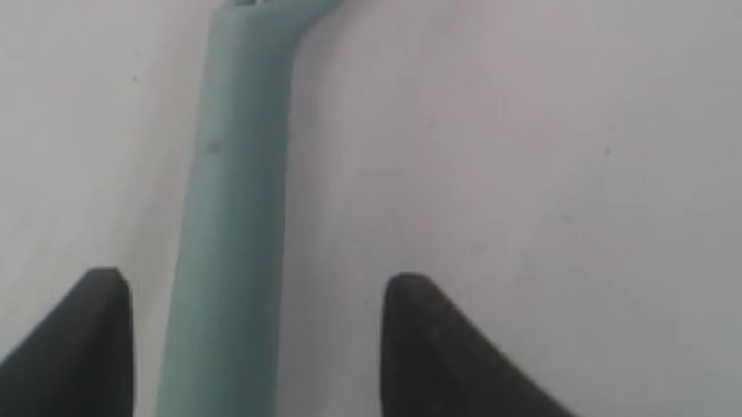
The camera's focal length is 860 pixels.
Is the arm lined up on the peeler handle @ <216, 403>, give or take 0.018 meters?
No.
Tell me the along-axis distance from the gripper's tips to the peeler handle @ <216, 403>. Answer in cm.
3.5 centimeters.
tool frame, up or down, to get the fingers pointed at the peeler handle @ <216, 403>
Down.
